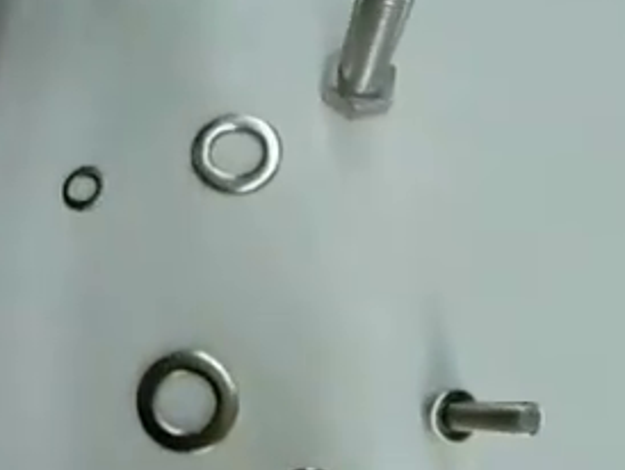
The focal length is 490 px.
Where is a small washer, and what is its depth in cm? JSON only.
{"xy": [236, 124], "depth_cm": 18.8}
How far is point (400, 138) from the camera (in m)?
0.192
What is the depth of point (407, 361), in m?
0.172
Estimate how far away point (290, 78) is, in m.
0.196
